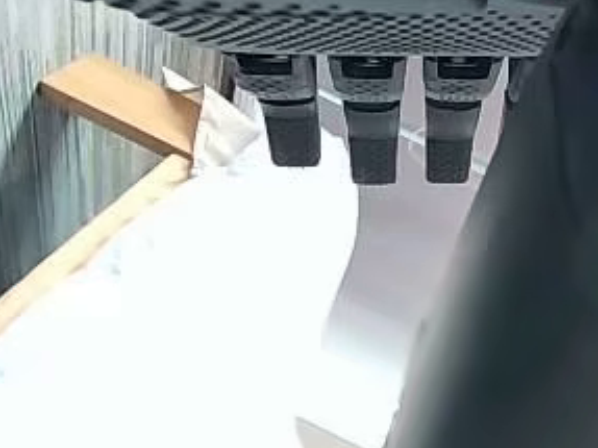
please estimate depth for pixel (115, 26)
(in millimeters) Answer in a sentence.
From the viewpoint of this photo, pixel (115, 26) is 1026mm away.

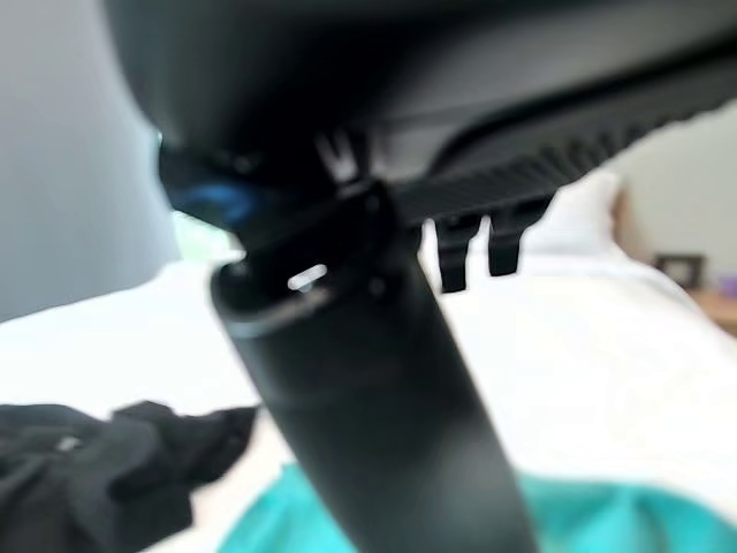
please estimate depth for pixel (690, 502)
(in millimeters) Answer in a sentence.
From the viewpoint of this photo, pixel (690, 502) is 245mm away.

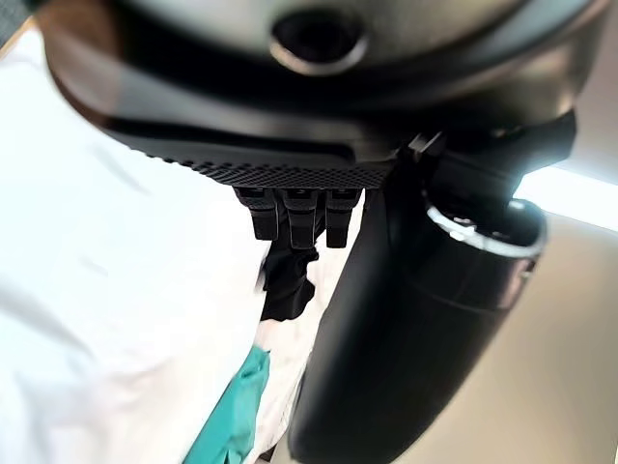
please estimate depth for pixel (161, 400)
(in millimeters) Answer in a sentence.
From the viewpoint of this photo, pixel (161, 400) is 339mm away.

